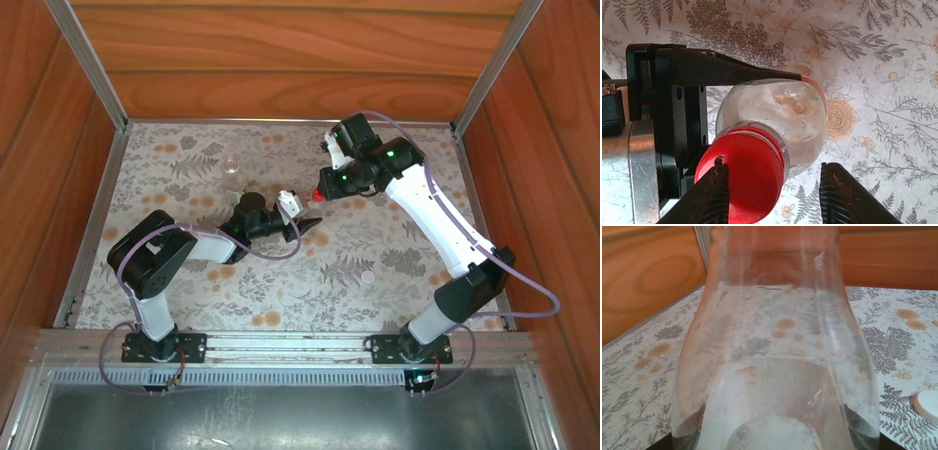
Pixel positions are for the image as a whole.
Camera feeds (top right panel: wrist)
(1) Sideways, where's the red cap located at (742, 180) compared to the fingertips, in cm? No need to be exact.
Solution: Left by 1 cm.
